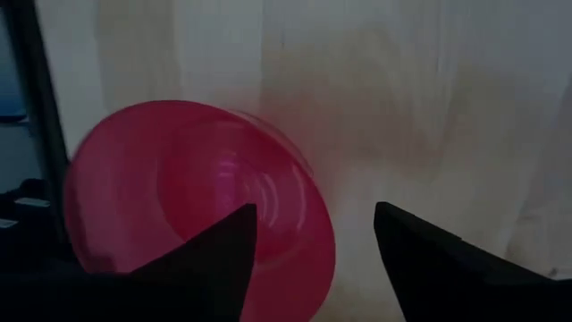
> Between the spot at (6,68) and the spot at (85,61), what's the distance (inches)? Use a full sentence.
The actual distance between the spot at (6,68) and the spot at (85,61) is close to 1.9 inches.
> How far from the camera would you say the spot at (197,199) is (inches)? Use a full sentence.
Relative to the camera, the spot at (197,199) sits at a depth of 5.2 inches.
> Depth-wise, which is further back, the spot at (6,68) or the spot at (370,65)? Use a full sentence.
Looking at the spot at (6,68) and the spot at (370,65), the one further back is the spot at (6,68).
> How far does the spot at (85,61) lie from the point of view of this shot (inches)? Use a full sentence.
The spot at (85,61) sits 5.7 inches from the camera.
